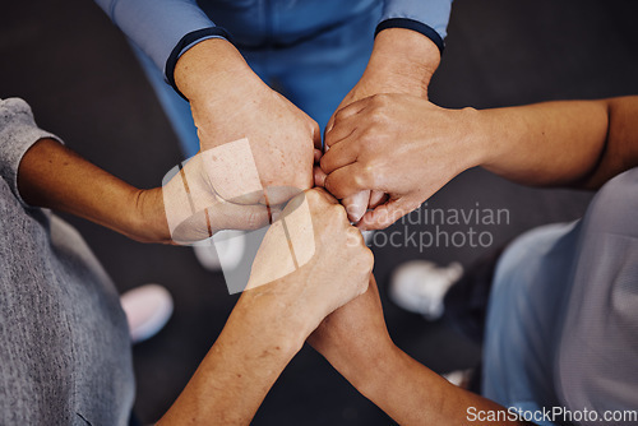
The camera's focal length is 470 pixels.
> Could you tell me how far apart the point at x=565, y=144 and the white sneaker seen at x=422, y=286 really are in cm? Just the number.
50.2
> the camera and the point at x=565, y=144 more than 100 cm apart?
no
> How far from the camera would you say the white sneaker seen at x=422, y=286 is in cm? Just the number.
98.9
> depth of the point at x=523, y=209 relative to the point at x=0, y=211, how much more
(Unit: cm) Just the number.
66.0
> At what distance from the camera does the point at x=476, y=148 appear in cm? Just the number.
52.4
